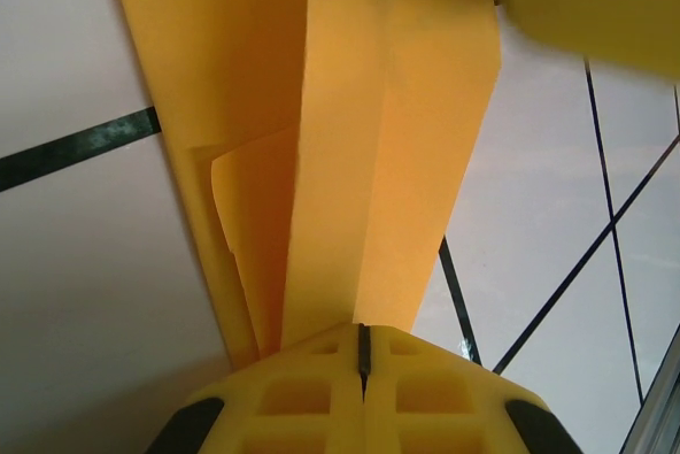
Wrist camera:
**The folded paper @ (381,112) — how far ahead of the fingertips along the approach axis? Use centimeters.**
2.1

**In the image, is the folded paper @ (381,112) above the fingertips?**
yes

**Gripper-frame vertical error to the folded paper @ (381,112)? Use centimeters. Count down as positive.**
-4.4

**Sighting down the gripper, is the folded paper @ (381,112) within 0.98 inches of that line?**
no

